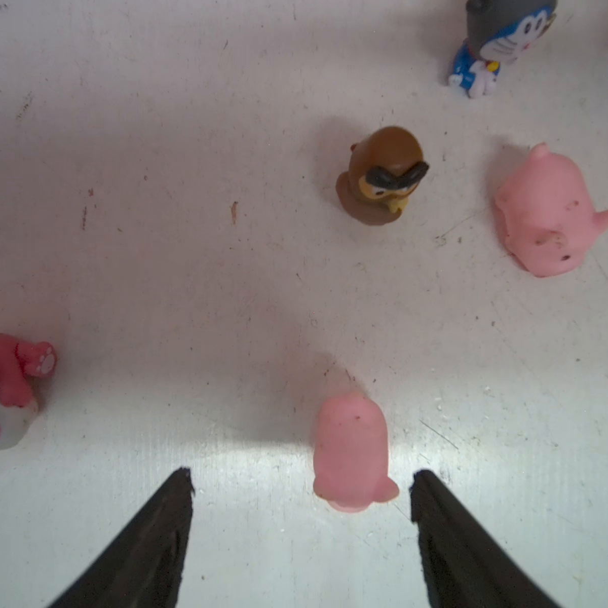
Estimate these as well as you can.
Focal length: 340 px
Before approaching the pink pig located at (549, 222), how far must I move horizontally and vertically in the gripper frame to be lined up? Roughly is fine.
right: 10 centimetres; up: 5 centimetres
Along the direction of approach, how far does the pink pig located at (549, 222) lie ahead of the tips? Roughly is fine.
about 7 centimetres
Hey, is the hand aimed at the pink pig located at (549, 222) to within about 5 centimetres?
no
